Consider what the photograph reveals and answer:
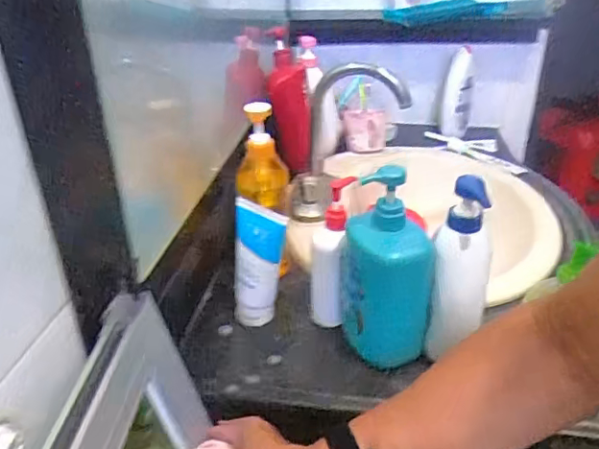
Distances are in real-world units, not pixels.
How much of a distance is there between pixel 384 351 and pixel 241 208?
0.771ft

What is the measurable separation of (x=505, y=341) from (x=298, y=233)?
49.8cm

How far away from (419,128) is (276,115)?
0.462 meters

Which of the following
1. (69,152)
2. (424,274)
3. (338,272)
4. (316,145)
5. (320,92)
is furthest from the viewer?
(316,145)

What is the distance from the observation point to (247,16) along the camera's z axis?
4.370ft

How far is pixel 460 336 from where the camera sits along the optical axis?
2.040ft

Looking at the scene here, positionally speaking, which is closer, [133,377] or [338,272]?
[133,377]

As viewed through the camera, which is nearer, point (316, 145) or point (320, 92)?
point (320, 92)

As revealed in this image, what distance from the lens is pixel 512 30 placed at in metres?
1.205

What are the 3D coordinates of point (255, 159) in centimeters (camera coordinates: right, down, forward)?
(-5.7, -8.4, 71.6)

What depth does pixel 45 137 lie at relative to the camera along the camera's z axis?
439mm

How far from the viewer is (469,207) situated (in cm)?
58.3

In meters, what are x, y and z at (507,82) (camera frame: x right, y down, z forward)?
(0.475, -0.324, 1.258)

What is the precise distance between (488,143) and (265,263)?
0.709m

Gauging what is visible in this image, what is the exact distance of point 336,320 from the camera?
2.313 ft

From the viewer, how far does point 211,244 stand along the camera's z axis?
0.738 meters

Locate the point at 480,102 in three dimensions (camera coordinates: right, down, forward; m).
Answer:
(0.416, -0.281, 1.265)

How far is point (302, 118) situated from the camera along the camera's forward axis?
1.014 meters

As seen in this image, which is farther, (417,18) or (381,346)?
(417,18)

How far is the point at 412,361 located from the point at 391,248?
15.3cm

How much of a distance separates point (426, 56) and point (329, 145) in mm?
328

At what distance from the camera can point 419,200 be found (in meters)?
1.146

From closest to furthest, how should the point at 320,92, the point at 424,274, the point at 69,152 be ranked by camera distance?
the point at 69,152
the point at 424,274
the point at 320,92
